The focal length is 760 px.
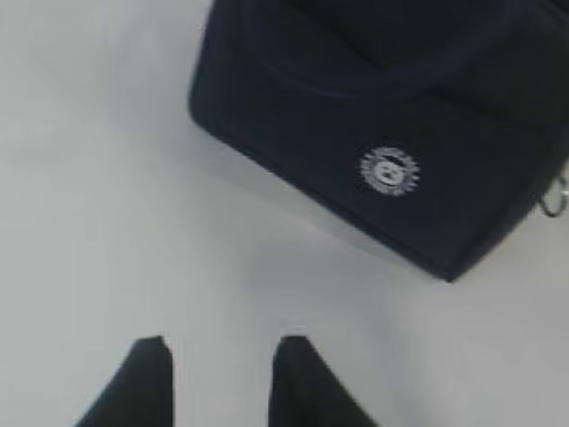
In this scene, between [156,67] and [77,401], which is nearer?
[77,401]

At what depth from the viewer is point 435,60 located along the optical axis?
14.96 inches

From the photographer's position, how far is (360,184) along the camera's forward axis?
1.407 feet

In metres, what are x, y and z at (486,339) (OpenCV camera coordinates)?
(0.117, 0.074, 0.464)

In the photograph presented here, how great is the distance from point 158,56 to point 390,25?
7.37 inches

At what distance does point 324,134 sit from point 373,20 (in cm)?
6.7

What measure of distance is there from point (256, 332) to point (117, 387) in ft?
1.002

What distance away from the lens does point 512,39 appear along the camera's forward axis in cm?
36.8

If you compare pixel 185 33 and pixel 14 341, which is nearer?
pixel 14 341

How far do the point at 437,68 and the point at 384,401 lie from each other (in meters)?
0.173

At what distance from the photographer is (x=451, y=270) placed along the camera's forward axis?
1.497 ft

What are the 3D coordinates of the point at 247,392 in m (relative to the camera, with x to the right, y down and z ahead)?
(-0.019, 0.089, 0.381)

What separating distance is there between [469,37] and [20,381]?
26.9 centimetres

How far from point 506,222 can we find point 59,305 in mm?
242

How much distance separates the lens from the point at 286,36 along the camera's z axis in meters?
0.395

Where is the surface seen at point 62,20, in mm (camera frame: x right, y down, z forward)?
(-152, -132, 505)

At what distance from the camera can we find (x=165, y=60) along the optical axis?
1.662 ft

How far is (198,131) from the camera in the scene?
476 millimetres

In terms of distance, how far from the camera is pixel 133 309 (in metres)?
0.390

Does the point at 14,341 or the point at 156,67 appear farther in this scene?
the point at 156,67

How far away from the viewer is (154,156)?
45.6 cm
